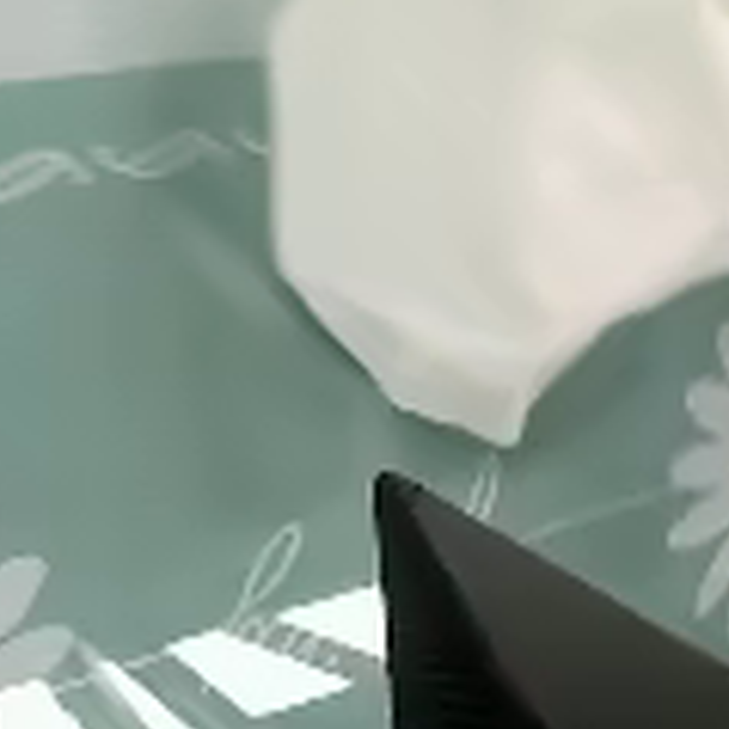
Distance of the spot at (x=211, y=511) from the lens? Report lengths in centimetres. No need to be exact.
34 cm

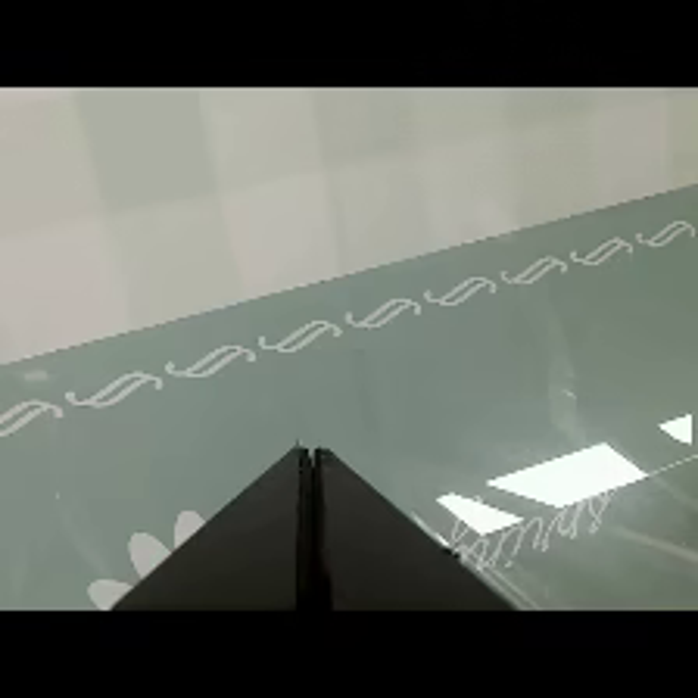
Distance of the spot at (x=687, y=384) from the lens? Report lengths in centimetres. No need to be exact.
37 cm

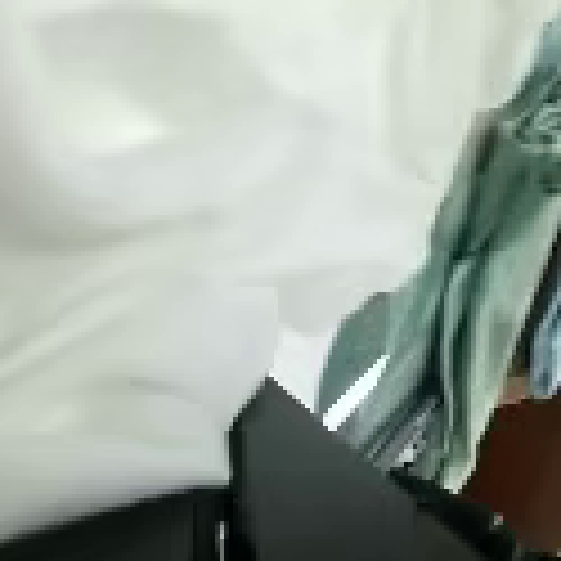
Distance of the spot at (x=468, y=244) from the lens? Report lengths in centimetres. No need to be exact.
70 cm

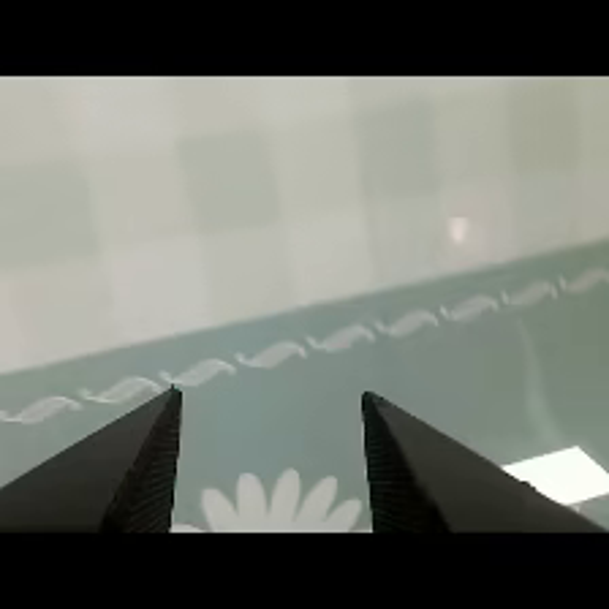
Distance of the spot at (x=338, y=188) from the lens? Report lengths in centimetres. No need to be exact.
30 cm

